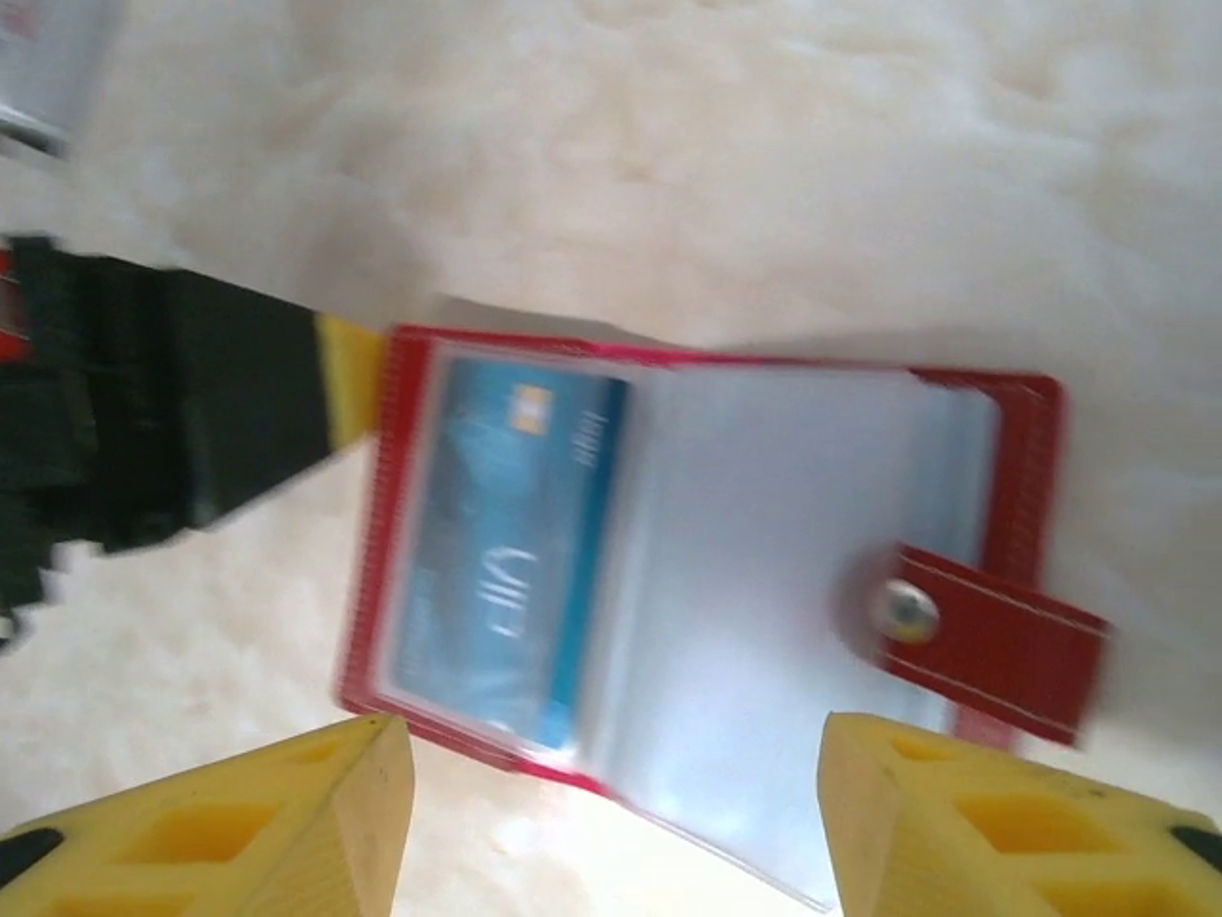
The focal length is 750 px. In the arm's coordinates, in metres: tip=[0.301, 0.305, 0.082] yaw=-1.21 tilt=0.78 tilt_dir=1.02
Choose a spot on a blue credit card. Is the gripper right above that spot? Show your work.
Blue credit card: pixel (503, 564)
Where the gripper would land: (777, 686)
Gap right in the image ≈ -0.068 m
Gap up in the image ≈ 0.024 m
Image right, in the arm's axes = (cos(yaw), sin(yaw)) = (cos(-1.21), sin(-1.21)) = (0.353, -0.936)
Image up, in the arm's axes = (-sin(yaw), cos(yaw)) = (0.936, 0.353)
Move = gap right × image right + gap up × image up = -0.068 × (0.353, -0.936) + 0.024 × (0.936, 0.353) = (-0.002, 0.072) m
Goal = tip + move = (0.301, 0.305) + (-0.002, 0.072) = (0.299, 0.377) m
Length of the move = √((-0.002)² + 0.072²) = 0.072 m
Lined up (within 0.02 m)? 0.072 ≥ 0.02, so no
